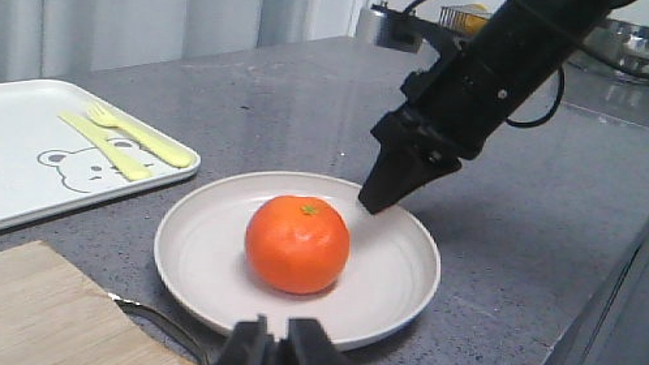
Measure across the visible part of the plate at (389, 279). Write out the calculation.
Real size ≈ 19.8 cm
Opposite edges: (156, 239), (440, 276)
Size in pixels = √((440 - 156)² + (276 - 239)²) = 286 px
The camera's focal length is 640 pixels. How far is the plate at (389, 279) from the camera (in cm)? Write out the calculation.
Depth = focal length · real size / size in pixels = 640 · 19.8 / 286 = 44.3 cm
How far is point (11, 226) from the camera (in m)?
0.476
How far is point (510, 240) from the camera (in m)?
0.576
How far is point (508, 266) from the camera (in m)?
0.533
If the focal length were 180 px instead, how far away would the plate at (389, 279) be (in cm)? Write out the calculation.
Depth = focal length · real size / size in pixels = 180 · 19.8 / 286 = 12.5 cm
